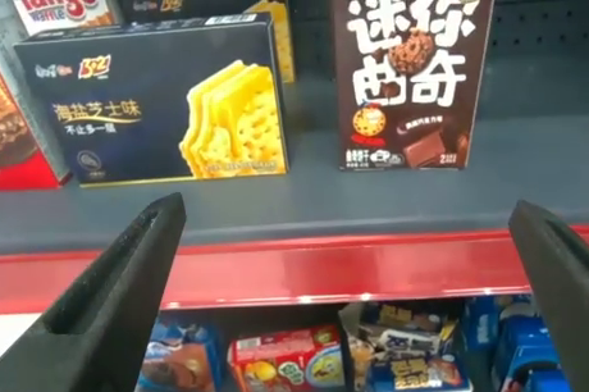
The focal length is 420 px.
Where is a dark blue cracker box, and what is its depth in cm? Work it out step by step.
Position in the image: (155, 94)
Edge pixels: (44, 113), (278, 92)
Apparent size = √((278 − 44)² + (113 − 92)²) = 235 px
Actual size ≈ 16.2 cm
Distance from the camera = focal length × actual size / apparent size = 420 × 16.2 / 235 = 29.0 cm
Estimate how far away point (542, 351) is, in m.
0.52
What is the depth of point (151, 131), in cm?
29.2
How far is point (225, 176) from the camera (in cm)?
31.8
